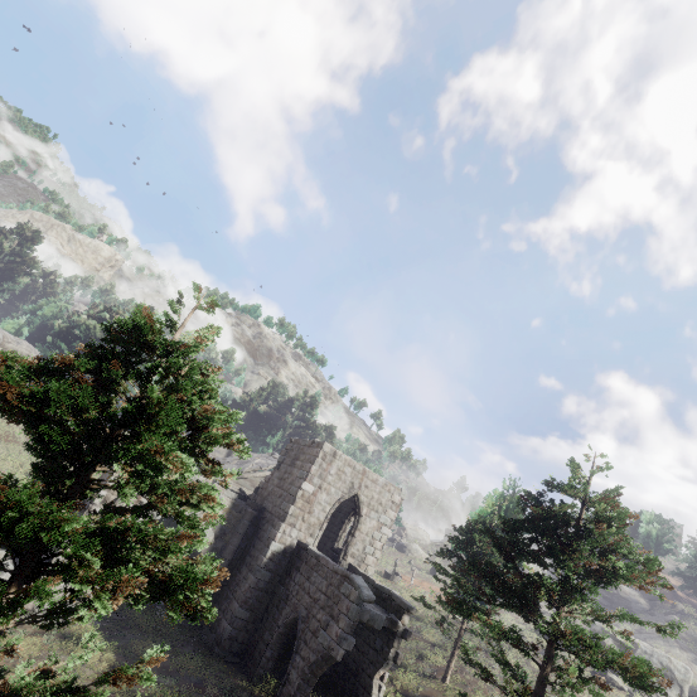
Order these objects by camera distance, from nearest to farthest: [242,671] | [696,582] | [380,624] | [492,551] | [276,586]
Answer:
[380,624] < [242,671] < [276,586] < [492,551] < [696,582]

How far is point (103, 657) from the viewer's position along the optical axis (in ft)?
44.7

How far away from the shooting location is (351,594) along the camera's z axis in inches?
555

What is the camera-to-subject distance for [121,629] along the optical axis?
16097mm

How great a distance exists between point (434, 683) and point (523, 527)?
11922 mm

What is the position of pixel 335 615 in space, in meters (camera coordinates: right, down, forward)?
(-0.43, 9.60, 14.14)

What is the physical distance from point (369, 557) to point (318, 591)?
18.5ft

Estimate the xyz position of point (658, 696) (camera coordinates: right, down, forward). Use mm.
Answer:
(23729, 26738, 29373)

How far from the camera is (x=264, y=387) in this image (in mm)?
57817

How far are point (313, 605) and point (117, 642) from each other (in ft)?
24.2

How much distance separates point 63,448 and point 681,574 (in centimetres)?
9046

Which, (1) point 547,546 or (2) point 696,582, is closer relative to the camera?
(1) point 547,546

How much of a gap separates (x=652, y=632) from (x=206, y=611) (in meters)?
66.1

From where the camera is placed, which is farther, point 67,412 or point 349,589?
point 349,589

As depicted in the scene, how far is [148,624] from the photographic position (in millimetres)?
16460

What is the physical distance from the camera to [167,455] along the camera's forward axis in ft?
21.5

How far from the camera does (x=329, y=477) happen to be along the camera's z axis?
20.2 meters

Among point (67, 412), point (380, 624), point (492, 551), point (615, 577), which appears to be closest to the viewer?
point (67, 412)

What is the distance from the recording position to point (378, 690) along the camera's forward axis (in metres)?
15.0

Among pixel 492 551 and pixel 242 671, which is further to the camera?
pixel 492 551

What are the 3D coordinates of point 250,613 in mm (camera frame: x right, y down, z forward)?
(-4268, 11632, 17410)

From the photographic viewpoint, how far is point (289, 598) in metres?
16.8

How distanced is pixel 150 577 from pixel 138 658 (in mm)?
11737
